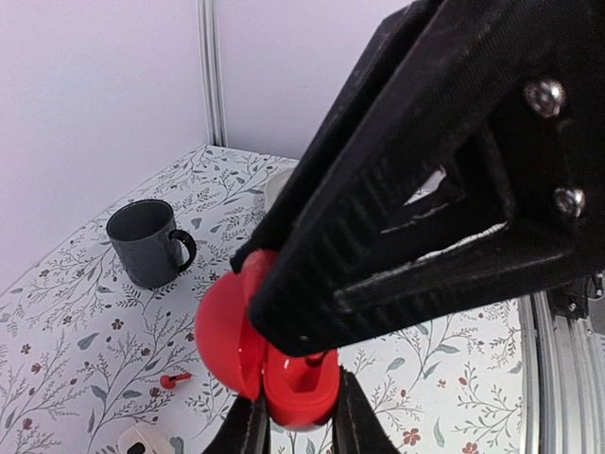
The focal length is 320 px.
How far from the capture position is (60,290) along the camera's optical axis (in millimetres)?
374

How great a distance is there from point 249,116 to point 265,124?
4.7cm

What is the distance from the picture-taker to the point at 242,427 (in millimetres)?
64

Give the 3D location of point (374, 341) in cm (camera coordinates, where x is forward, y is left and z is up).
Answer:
(33.6, -8.4, -13.2)

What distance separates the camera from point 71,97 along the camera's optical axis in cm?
40.5

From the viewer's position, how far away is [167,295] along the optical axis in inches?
15.14

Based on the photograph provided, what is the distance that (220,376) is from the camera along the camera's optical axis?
0.235ft

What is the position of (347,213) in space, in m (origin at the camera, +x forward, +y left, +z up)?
(0.048, -0.007, 0.001)

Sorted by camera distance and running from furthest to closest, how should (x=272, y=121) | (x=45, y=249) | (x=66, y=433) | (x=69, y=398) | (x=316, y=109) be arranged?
(x=272, y=121), (x=316, y=109), (x=45, y=249), (x=69, y=398), (x=66, y=433)

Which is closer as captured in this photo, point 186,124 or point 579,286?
point 579,286

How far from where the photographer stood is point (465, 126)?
42mm

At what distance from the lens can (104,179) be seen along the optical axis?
0.519 m

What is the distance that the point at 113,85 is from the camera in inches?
18.75

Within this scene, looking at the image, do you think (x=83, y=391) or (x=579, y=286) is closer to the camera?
(x=83, y=391)

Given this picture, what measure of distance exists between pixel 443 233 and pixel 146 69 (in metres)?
0.645

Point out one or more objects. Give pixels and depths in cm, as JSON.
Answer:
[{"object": "red charging case", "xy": [285, 374], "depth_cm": 7.8}, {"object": "grey mug", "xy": [146, 241], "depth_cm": 34.1}]

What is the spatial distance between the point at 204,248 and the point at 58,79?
36.2 centimetres
